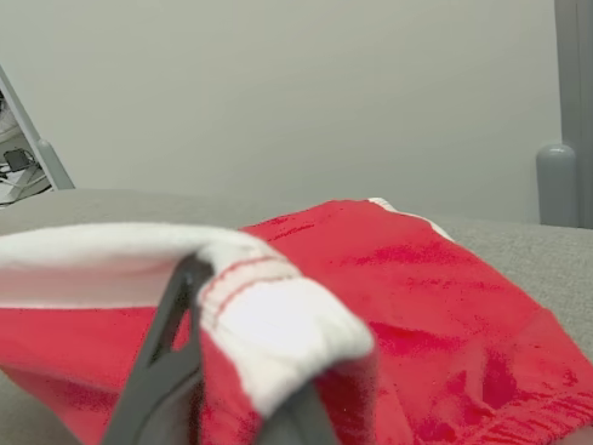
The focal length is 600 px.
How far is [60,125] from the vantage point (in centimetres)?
112.1

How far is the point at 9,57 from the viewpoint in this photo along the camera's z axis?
1.066m

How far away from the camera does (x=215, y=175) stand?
98.8 centimetres

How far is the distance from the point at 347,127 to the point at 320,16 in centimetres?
15.0

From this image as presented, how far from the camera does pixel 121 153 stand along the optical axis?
1.075 m

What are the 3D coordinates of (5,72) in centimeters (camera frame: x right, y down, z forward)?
(-57.0, -29.6, 110.1)

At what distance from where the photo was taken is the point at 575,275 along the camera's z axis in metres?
0.341

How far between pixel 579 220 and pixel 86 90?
2.552 feet

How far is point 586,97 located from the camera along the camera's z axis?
0.635 metres

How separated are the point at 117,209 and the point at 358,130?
13.97 inches

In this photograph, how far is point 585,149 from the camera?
0.666 meters

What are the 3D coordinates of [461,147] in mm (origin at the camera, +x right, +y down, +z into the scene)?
(189, -88, 734)

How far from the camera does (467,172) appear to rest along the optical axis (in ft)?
2.461

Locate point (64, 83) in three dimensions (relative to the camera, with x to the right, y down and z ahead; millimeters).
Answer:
(-419, -252, 1032)

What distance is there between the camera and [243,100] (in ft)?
2.796

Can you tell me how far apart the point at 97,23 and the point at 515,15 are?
1.982 feet
